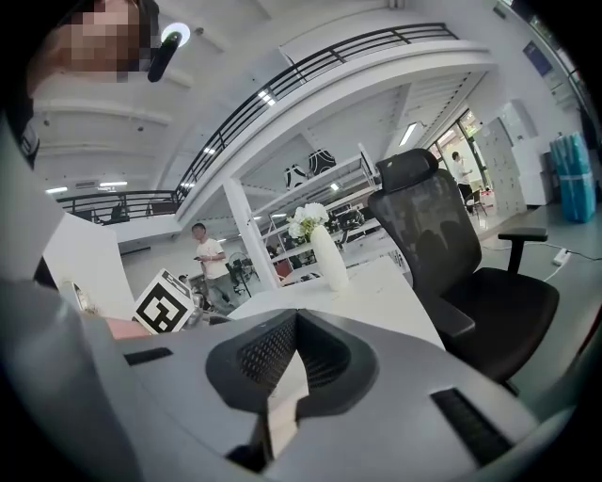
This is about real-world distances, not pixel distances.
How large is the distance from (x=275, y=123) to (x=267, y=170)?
1.46 metres

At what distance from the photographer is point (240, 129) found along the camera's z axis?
92.99 inches

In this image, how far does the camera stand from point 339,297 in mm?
374

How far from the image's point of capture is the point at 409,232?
1.785 feet

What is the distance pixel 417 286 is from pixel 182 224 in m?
4.69

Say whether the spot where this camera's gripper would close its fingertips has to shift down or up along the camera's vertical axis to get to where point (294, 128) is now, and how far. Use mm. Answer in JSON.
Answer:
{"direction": "up", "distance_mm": 1601}

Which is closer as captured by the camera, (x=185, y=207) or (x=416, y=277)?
(x=416, y=277)

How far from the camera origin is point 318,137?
2.41 metres

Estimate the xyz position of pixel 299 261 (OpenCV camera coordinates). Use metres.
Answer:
(-0.008, 0.515, 3.370)

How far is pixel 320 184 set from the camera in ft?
6.84

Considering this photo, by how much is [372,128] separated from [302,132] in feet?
6.03

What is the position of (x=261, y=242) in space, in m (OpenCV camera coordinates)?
(-0.658, 0.046, 2.410)

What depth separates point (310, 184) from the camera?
1879 millimetres

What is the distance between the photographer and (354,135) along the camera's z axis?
2.59 metres

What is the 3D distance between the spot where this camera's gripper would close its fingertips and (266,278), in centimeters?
236.5

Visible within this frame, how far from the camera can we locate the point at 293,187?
2.02 metres

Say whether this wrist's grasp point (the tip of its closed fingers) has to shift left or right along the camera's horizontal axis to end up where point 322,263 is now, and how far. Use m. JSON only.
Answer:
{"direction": "right", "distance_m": 0.074}

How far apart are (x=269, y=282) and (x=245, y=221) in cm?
111.2

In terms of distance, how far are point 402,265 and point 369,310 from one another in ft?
7.47

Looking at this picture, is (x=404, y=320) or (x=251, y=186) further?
(x=251, y=186)

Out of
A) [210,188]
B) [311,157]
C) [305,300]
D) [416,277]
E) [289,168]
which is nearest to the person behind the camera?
[305,300]

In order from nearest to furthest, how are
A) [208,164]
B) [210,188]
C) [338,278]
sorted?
[338,278]
[210,188]
[208,164]

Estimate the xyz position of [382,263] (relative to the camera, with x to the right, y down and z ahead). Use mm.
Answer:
(285, 81, 448)

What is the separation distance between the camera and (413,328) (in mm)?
163

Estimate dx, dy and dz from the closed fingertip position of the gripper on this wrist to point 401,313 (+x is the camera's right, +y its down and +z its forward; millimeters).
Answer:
(189, 79, 101)

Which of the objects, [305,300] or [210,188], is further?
[210,188]

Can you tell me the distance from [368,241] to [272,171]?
2.65 m
